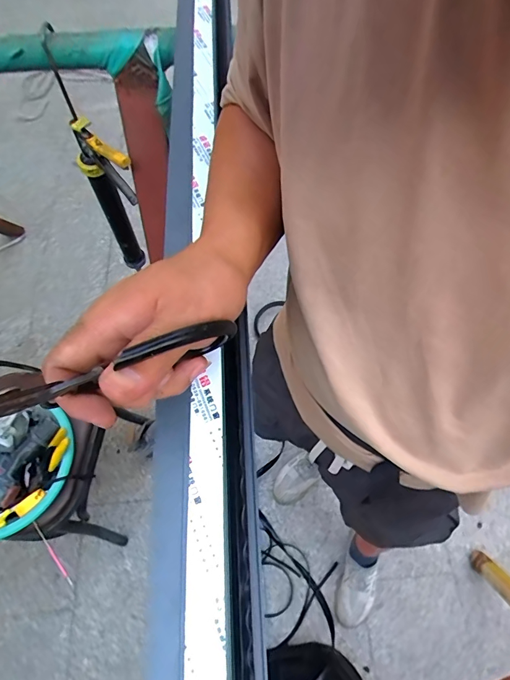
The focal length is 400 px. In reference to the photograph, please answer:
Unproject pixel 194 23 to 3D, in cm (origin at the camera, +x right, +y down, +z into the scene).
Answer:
(-8.2, -43.0, 54.6)

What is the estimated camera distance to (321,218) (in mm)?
280

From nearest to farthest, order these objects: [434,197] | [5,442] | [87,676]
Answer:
1. [434,197]
2. [5,442]
3. [87,676]

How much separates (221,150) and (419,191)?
222 millimetres

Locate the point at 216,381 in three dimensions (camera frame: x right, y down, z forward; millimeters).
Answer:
(-30, 32, 312)

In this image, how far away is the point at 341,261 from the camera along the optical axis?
0.29 metres

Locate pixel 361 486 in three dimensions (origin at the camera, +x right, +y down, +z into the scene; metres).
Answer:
(0.175, 0.240, 0.660)

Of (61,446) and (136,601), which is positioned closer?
(61,446)

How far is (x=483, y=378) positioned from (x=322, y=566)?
1249mm

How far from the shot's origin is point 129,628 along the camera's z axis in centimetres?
123.7

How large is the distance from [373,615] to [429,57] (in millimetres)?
1448

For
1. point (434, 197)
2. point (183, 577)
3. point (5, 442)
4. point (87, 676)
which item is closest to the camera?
point (434, 197)

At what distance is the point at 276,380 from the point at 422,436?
1.175ft

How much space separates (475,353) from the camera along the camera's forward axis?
254mm

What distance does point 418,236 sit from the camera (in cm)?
24.2

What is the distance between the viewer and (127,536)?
137.4 cm

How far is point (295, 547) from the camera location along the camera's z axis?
1.34 m

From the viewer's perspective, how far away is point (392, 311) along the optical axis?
28.6 cm

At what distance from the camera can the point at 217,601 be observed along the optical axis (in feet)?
0.82

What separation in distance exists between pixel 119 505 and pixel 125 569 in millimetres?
201

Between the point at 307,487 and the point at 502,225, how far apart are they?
4.242 feet

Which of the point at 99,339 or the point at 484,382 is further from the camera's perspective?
the point at 484,382

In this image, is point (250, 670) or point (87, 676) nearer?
point (250, 670)
